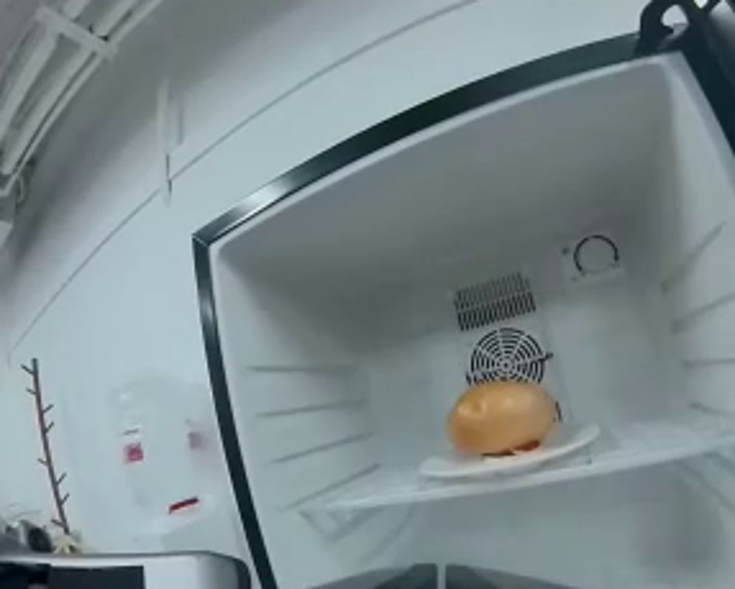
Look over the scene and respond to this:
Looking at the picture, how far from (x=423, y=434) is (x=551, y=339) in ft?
0.61

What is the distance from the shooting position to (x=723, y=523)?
0.20 meters

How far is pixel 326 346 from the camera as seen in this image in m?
0.43

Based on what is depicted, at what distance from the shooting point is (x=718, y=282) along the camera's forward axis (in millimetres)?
190

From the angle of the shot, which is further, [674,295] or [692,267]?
[674,295]

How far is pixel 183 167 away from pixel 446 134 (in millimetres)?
1626

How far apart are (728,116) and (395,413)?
16.66 inches

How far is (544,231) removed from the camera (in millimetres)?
392

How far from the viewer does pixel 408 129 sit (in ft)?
0.85

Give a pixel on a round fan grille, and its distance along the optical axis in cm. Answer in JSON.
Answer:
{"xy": [510, 354], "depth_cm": 39.4}

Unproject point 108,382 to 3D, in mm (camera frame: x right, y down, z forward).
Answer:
(-1150, 340, 1585)

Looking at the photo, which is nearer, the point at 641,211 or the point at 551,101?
the point at 551,101

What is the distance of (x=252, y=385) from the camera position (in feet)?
1.06

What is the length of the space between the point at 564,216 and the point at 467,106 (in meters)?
0.18

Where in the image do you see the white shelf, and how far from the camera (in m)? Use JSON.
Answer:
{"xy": [687, 454], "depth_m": 0.170}

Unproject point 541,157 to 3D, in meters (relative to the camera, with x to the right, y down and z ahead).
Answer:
(0.127, -0.108, 0.274)

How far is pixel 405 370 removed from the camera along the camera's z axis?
458 mm

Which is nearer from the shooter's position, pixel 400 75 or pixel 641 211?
pixel 641 211

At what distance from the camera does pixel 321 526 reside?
0.32 meters
